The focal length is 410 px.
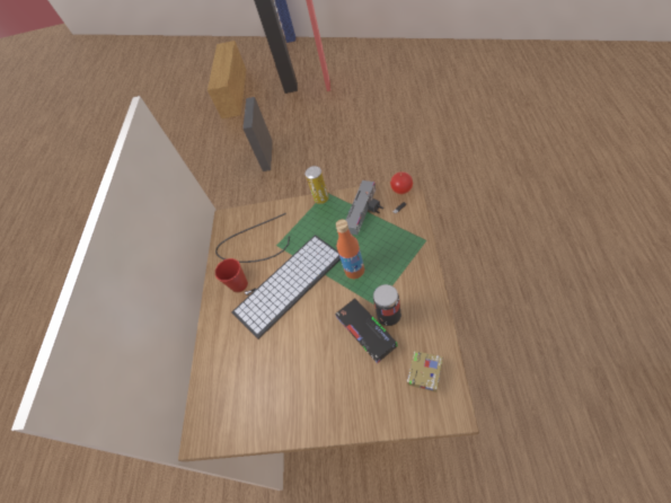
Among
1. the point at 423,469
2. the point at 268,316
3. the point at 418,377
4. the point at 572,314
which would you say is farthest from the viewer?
the point at 572,314

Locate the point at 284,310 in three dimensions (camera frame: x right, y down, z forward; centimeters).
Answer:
(-14.9, 17.3, 118.6)

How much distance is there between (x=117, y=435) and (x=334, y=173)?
2183 mm

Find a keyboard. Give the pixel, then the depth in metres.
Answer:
(287, 287), 1.227 metres

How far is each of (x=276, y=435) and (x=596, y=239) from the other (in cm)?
196.2

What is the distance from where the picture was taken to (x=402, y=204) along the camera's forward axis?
4.368 ft

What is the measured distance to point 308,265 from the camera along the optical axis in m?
1.256

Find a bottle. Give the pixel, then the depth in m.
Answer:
(349, 252), 1.103 m

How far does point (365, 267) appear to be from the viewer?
1.232m

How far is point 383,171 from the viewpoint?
2688 millimetres

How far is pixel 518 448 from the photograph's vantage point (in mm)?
1674

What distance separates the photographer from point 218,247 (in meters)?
1.382

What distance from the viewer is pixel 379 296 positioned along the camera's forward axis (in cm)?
103.0

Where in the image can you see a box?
[367,331]

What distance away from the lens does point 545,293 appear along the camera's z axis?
2.022m

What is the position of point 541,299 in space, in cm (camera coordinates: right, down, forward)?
(102.6, 23.8, 200.9)

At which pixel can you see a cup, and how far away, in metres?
(230, 271), 1.267 metres

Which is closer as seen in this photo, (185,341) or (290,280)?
(185,341)

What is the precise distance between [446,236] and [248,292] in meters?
1.412

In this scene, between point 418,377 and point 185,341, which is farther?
point 185,341

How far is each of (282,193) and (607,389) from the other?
6.846 feet
